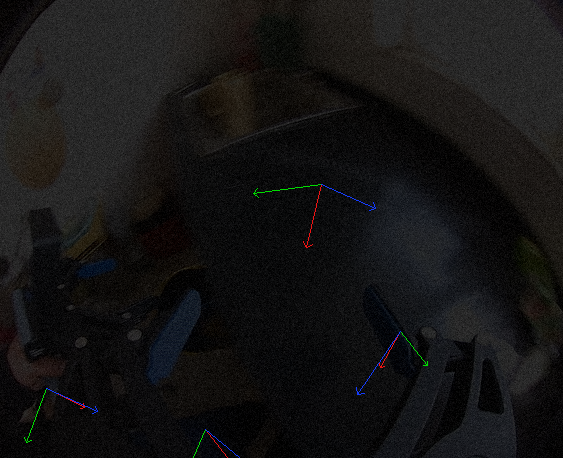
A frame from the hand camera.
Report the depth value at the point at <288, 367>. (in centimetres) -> 19.6cm
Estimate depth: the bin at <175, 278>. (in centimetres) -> 54.9cm
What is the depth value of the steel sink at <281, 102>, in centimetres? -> 65.2cm
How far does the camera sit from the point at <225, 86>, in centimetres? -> 52.1cm
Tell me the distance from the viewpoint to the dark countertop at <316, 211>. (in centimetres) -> 29.9cm
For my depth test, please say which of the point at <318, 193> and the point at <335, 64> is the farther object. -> The point at <335, 64>
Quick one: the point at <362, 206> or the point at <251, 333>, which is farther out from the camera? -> The point at <362, 206>
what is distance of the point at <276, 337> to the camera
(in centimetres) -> 21.5cm
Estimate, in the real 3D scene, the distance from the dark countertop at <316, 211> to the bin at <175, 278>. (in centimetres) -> 45.9cm
